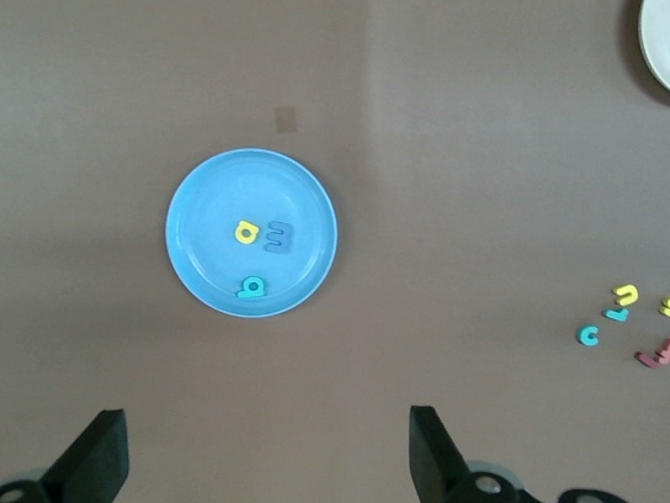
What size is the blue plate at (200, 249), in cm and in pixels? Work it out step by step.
Real size: about 20.0 cm
Edges: (165, 233), (338, 233)
Apparent size = 338 - 165 = 173 px
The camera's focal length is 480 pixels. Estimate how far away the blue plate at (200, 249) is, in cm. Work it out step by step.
Depth = focal length * real size / apparent size = 480 * 20.0 / 173 = 55.5 cm
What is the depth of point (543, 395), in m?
0.612
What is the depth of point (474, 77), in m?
0.557
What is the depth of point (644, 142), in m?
0.571
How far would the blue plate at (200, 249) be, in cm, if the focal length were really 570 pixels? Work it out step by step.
Depth = focal length * real size / apparent size = 570 * 20.0 / 173 = 65.9 cm
